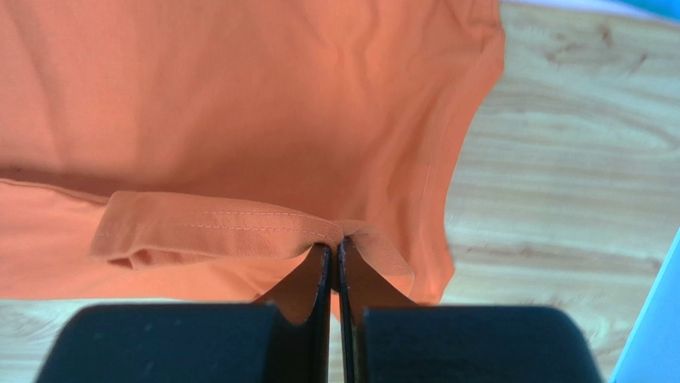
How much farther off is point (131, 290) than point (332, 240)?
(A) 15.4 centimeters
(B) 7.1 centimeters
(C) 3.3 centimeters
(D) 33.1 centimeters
(A)
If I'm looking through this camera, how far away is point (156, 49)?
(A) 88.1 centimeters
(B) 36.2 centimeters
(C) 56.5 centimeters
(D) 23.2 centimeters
(D)
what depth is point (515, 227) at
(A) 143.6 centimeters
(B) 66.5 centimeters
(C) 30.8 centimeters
(C)
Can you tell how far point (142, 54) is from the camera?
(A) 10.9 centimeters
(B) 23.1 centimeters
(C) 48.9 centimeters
(B)
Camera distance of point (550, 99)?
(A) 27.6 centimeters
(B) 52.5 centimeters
(A)
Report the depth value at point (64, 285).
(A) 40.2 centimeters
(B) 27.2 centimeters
(B)
